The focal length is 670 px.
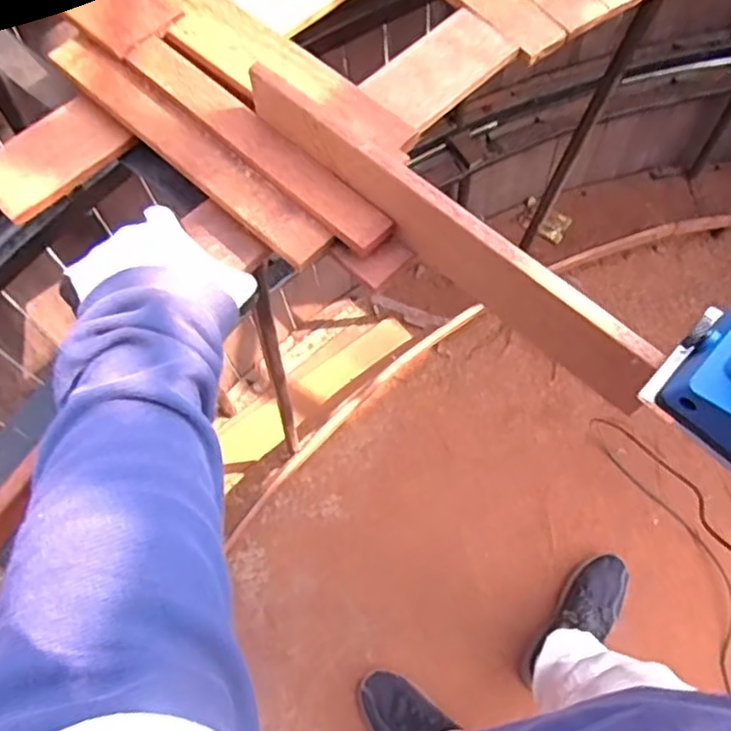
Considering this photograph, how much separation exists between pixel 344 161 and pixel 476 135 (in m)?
0.862

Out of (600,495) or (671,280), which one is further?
(671,280)

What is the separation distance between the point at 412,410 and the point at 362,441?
0.119m

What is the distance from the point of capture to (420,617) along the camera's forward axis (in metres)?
1.204

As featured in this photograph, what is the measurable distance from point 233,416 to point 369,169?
0.923 metres

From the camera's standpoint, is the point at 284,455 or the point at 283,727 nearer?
the point at 283,727

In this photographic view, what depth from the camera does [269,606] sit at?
46.72 inches

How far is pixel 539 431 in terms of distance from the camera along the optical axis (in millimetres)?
1333

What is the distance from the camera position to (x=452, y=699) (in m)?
1.160

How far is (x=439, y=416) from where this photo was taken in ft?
4.378

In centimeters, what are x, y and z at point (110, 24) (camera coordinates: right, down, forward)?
(-20.0, -26.7, 52.8)

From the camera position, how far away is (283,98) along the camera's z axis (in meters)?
0.447

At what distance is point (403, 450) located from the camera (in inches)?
51.25

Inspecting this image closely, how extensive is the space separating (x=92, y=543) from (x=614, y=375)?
295mm

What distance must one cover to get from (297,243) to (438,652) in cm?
94.7

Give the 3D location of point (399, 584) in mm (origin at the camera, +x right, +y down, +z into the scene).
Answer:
(62, 394, 1214)

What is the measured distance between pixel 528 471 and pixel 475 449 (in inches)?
4.29

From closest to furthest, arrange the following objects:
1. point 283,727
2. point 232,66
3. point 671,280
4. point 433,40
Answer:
point 232,66
point 433,40
point 283,727
point 671,280

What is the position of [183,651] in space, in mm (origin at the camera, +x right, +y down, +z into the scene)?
(-69, 109, 257)

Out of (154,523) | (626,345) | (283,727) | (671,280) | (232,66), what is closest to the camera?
(154,523)

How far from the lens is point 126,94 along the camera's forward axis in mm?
513

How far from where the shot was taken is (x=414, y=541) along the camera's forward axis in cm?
124.6

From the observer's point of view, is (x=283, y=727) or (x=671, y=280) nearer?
(x=283, y=727)
